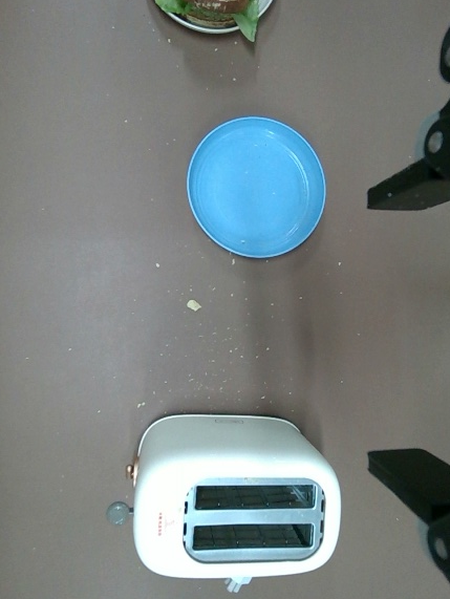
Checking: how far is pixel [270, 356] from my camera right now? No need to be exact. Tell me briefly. Roughly 59 cm from the viewpoint.
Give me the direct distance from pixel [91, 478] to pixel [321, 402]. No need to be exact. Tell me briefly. Estimated: 34 cm.
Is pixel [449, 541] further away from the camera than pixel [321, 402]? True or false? False.
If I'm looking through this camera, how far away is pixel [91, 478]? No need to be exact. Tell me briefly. Its depth is about 55 cm.
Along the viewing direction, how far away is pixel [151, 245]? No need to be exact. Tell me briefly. It's roughly 57 cm from the lens.
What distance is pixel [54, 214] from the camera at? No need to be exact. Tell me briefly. Depth: 55 cm.
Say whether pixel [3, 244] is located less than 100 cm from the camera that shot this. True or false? True.
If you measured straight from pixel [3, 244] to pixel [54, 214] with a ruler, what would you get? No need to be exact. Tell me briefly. It's about 8 cm.
